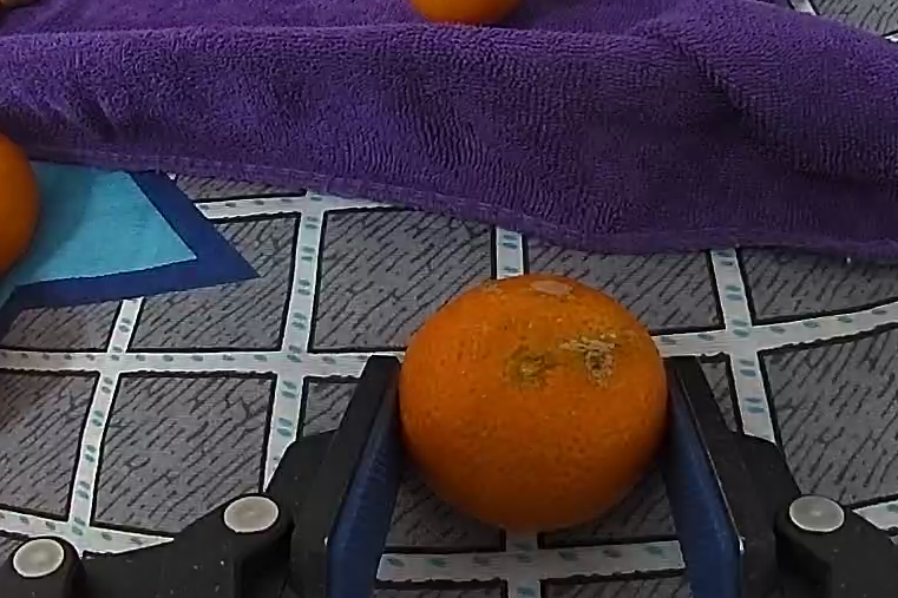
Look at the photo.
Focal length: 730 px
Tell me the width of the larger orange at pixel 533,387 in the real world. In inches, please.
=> 1.5 inches.
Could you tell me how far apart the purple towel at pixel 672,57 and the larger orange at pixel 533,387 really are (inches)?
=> 2.5 inches.
